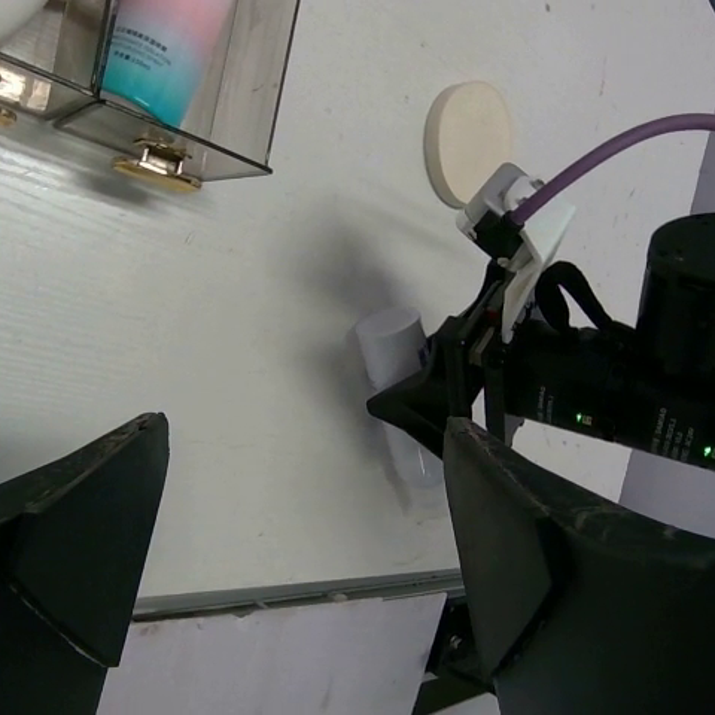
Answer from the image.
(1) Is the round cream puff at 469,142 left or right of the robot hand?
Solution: Right.
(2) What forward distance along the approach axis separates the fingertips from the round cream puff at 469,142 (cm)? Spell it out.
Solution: Thirty-one centimetres.
